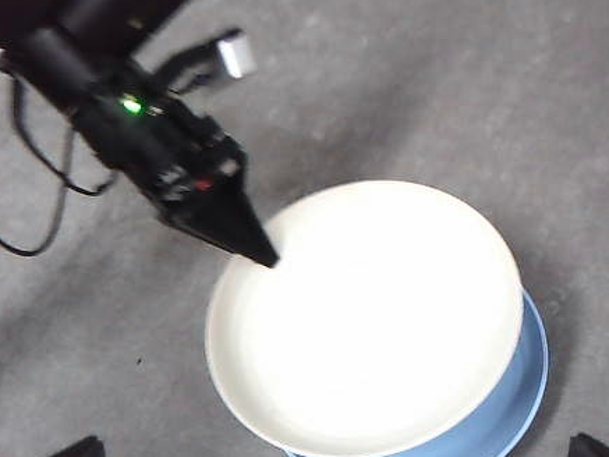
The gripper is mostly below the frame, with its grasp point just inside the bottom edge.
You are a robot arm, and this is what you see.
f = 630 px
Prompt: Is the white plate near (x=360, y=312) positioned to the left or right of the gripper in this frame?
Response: Pretty sure it's right.

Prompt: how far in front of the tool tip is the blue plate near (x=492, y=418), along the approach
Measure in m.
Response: Around 0.250 m forward.

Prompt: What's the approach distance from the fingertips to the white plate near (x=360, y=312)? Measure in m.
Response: The white plate near (x=360, y=312) is 0.284 m ahead.

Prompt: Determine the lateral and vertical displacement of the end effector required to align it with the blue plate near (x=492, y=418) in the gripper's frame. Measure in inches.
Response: The gripper should go 4.0 in right and 5.7 in down.

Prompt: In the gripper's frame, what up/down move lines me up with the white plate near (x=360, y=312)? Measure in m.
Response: Move 0.085 m down.

